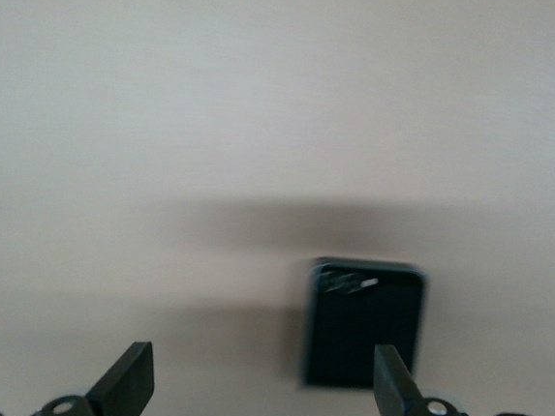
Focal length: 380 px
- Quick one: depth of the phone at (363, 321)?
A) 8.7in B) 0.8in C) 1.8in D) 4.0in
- A
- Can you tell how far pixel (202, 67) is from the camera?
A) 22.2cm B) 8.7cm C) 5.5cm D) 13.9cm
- A
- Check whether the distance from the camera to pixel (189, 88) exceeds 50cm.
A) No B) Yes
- A
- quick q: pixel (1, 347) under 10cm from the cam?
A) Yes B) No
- B
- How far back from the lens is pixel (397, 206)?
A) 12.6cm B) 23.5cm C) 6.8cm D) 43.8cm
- B
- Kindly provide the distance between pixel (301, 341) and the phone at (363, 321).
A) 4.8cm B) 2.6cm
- A
